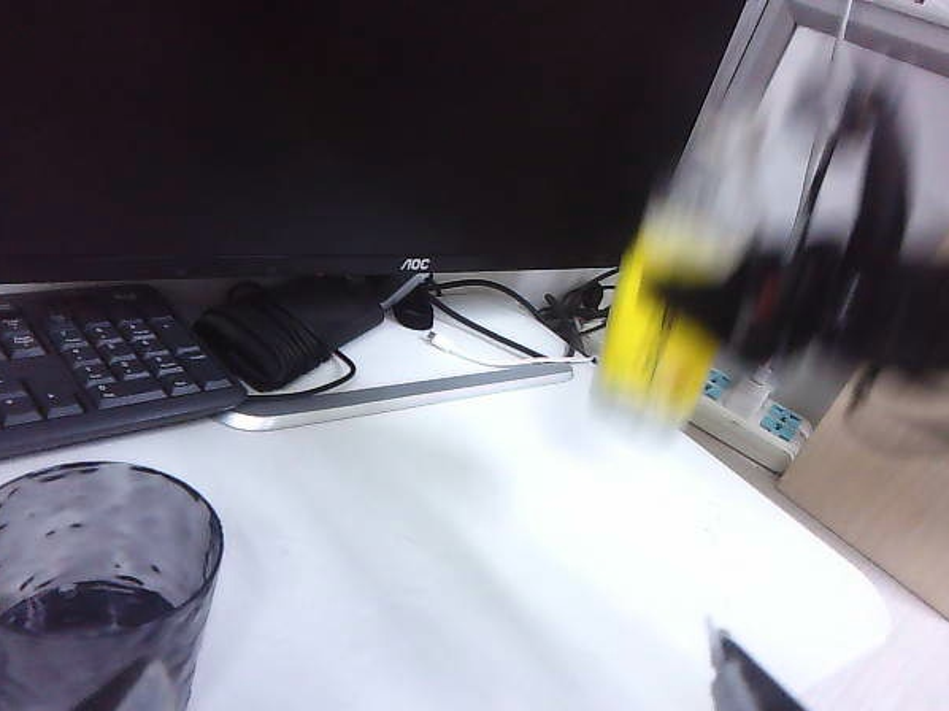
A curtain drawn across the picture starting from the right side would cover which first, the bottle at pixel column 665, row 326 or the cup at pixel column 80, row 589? the bottle
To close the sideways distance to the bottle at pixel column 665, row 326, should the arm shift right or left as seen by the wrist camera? right
